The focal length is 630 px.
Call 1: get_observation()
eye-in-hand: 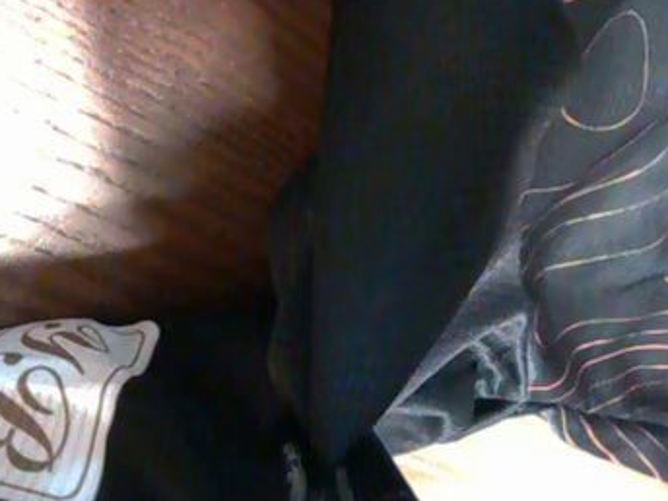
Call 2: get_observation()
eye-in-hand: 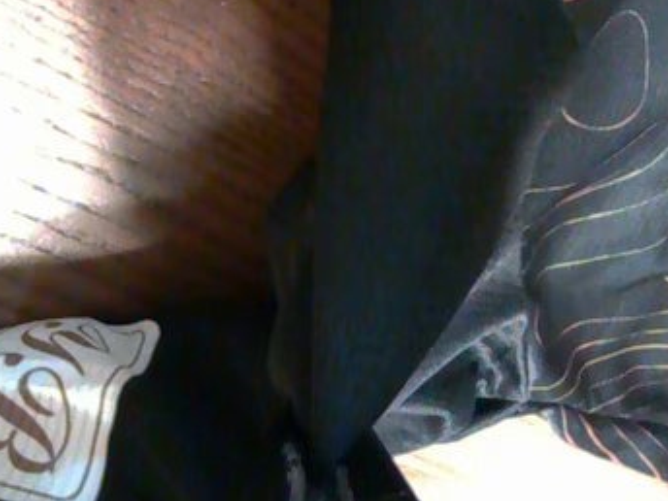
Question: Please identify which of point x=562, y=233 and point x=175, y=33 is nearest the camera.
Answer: Point x=175, y=33

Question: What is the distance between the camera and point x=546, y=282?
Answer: 18.1cm

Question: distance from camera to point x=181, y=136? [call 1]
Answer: 13.5cm

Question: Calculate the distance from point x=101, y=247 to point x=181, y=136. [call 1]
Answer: 3.1cm

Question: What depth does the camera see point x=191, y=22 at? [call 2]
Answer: 12.5cm

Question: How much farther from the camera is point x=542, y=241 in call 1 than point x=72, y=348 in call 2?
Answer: 3.7cm

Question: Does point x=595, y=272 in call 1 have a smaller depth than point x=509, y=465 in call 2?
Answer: Yep

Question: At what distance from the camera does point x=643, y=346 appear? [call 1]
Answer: 21.0cm

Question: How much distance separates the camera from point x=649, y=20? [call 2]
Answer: 15.5cm

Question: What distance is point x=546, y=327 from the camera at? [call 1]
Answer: 19.0cm

